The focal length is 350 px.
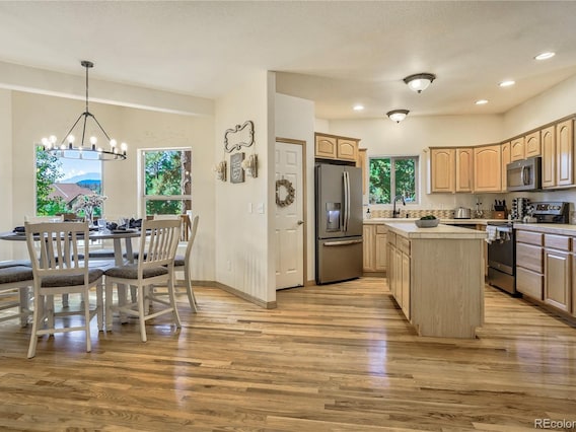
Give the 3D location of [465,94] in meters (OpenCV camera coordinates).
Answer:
(2.45, -1.67, 4.86)

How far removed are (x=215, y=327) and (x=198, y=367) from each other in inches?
32.7

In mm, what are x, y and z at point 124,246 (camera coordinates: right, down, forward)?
(-2290, 432, 4757)

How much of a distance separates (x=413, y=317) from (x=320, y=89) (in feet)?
9.88

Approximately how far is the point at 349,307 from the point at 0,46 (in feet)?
14.0

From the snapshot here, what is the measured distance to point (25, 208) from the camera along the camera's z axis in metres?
4.46

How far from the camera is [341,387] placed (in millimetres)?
2132

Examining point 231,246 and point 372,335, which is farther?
point 231,246

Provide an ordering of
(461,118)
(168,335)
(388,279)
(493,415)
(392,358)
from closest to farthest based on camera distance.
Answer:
(493,415) < (392,358) < (168,335) < (388,279) < (461,118)

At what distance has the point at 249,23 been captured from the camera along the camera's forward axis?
9.10 ft

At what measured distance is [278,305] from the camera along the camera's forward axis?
12.9ft

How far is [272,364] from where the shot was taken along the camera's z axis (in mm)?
2447

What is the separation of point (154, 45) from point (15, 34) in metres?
1.14

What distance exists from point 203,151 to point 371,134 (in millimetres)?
3027

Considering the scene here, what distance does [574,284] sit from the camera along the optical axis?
10.7 ft

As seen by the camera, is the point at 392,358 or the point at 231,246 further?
the point at 231,246

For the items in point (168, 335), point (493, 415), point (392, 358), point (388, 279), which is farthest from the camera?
point (388, 279)

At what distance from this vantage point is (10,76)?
11.4 ft

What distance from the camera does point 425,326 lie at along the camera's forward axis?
9.84 feet

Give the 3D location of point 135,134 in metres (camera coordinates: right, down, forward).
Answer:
(-2.31, -1.23, 5.16)

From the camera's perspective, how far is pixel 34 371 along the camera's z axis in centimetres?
232

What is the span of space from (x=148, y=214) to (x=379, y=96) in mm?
3837

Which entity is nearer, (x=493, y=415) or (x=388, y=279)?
(x=493, y=415)
